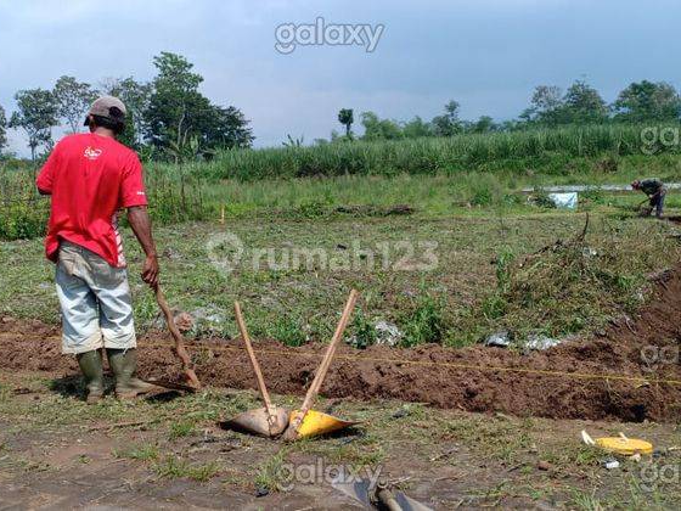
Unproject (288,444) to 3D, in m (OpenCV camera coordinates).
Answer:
(-0.29, 1.05, 4.75)

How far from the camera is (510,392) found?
566 cm

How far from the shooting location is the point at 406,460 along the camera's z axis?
14.8 ft

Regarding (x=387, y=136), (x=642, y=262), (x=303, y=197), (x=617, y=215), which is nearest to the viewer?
(x=642, y=262)

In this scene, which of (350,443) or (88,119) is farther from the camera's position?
(88,119)

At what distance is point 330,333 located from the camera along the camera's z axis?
7.16 m

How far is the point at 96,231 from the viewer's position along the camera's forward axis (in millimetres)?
5689

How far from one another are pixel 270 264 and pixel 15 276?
126 inches

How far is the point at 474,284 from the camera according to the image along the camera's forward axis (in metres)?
9.19

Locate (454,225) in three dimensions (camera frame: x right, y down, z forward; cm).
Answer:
(215, -56, 1635)

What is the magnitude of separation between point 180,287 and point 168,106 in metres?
31.8

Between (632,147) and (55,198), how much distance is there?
2768 centimetres

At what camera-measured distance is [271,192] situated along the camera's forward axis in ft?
78.7

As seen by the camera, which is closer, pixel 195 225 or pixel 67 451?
pixel 67 451

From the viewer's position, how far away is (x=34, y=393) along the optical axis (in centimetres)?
609

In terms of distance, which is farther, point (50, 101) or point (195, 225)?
point (50, 101)

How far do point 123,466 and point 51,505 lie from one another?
57cm

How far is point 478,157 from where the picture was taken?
1214 inches

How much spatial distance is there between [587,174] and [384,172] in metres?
6.82

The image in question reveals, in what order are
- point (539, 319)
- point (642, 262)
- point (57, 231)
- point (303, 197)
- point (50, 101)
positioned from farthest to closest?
point (50, 101) > point (303, 197) > point (642, 262) > point (539, 319) > point (57, 231)

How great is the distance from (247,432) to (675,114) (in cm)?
4145

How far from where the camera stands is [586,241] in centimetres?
931

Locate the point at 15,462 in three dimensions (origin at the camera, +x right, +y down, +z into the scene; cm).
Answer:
(-173, 110, 453)
